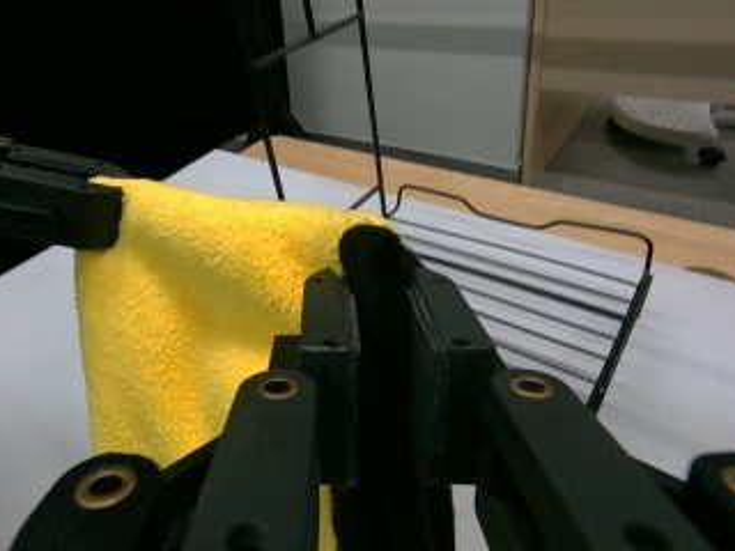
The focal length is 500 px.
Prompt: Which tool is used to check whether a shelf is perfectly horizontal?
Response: A spirit level

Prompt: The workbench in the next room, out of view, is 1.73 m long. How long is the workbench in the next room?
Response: 1.73 m

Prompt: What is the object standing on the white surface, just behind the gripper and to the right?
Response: It is a rack made of black metal wire.

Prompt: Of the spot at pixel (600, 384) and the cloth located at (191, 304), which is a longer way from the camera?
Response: the spot at pixel (600, 384)

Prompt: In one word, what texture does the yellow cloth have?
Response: Fuzzy

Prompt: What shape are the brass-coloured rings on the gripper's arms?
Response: Round, like small circles

